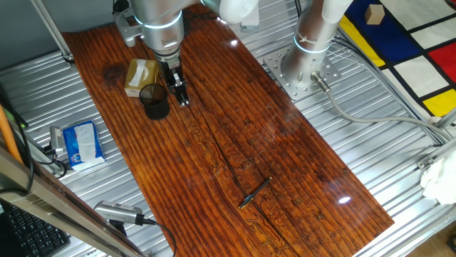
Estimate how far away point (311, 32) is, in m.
1.01
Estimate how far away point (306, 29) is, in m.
1.01
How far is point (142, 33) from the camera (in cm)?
71.6
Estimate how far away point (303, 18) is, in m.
1.01
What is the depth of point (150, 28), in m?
0.69
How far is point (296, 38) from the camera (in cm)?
109.2
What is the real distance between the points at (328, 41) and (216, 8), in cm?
53.2
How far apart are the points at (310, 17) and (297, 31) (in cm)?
9.3
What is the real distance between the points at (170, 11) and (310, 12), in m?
0.49
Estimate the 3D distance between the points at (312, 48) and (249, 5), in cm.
48.4
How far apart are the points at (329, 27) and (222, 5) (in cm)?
48.8
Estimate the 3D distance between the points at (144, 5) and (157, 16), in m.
0.03
